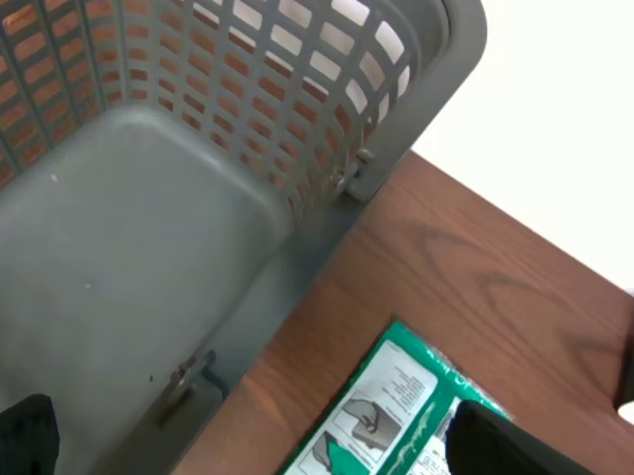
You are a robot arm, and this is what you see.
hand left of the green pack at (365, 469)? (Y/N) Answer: Y.
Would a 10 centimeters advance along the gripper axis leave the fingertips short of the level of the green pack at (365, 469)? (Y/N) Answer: Y.
